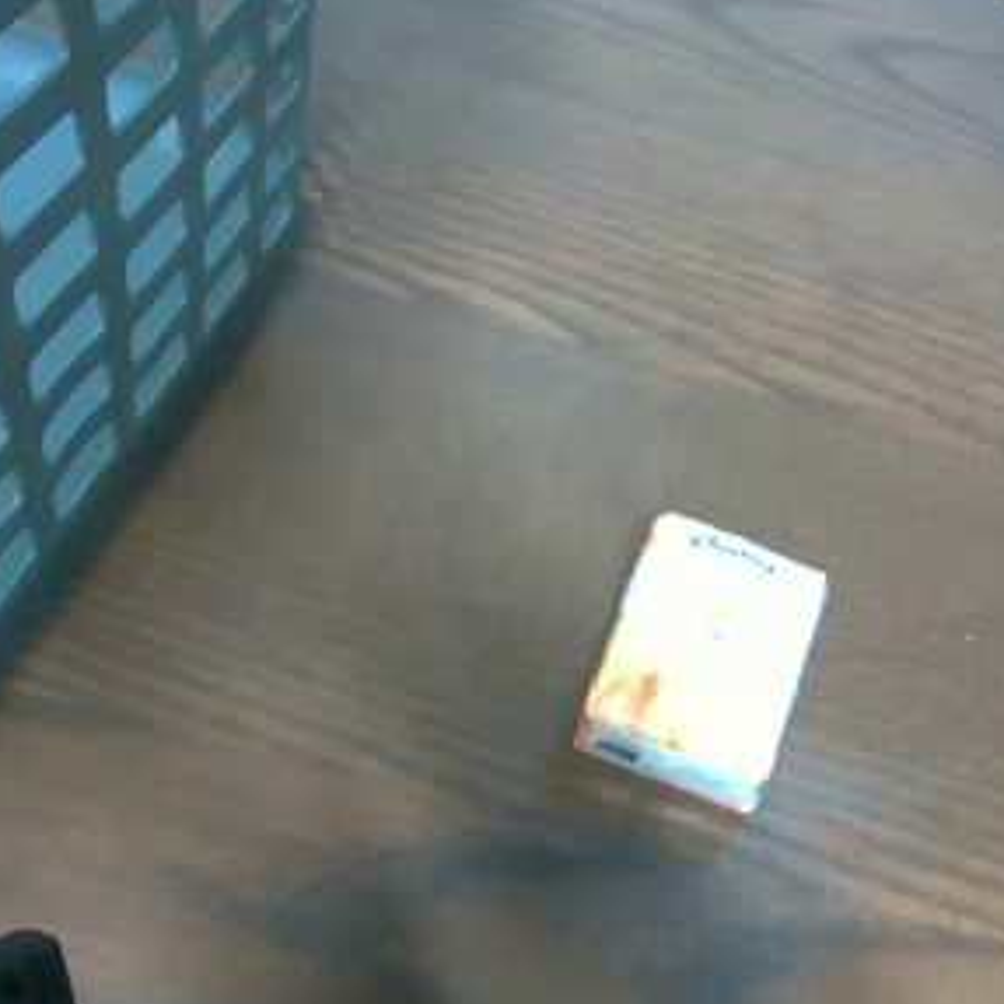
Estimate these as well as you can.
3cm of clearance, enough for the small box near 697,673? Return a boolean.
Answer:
false
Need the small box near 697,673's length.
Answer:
7.5cm
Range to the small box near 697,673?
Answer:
30.8cm
